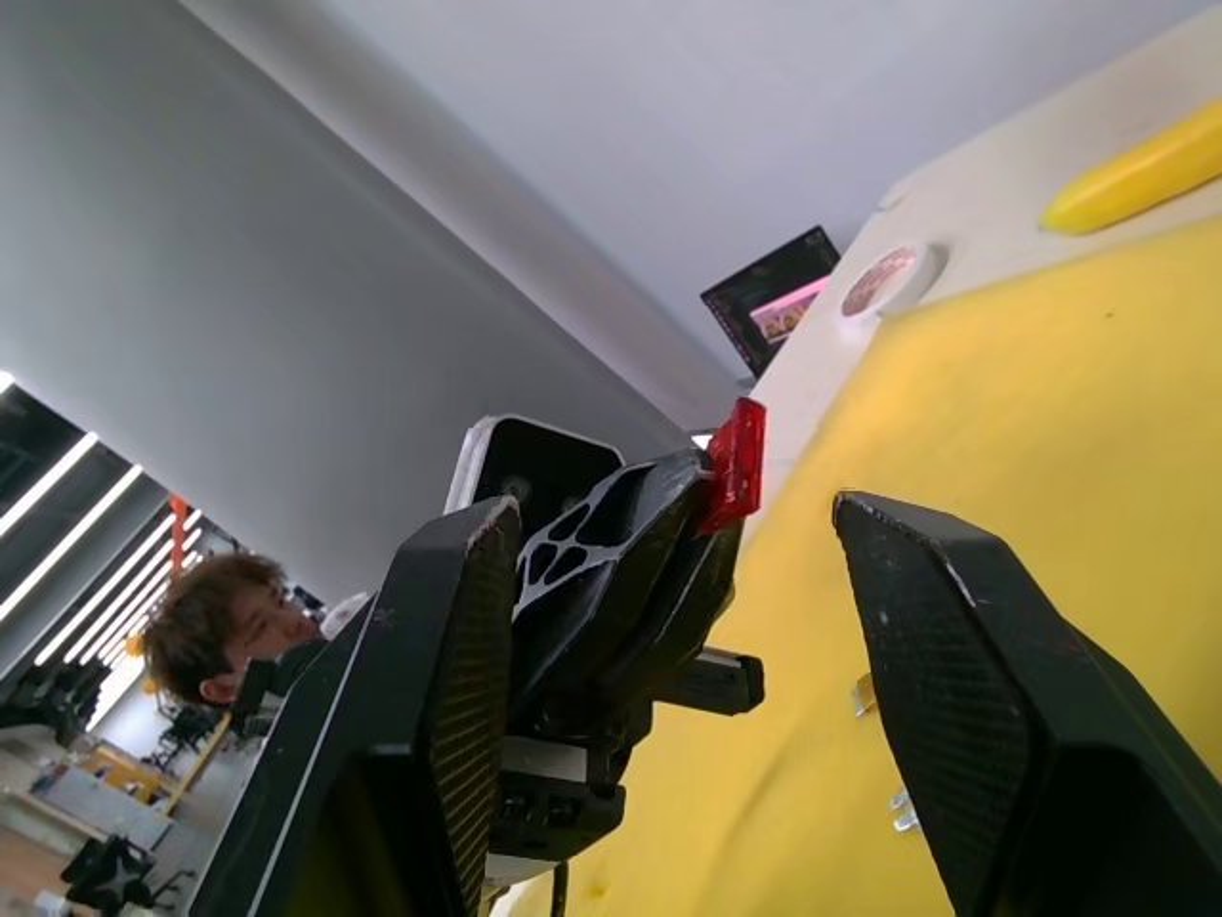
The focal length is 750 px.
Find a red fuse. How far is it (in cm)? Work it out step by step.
Pixel: (736, 447)
Edge pixels: (729, 524), (741, 397)
Size in the image = √((741 - 729)² + (524 - 397)²) = 128 px
Physical size ≈ 1.9 cm
Depth = focal length · physical size / size in the image = 750 · 1.9 / 128 = 11.1 cm
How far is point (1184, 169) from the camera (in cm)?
40.3
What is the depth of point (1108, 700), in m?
0.06
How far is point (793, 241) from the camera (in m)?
1.00
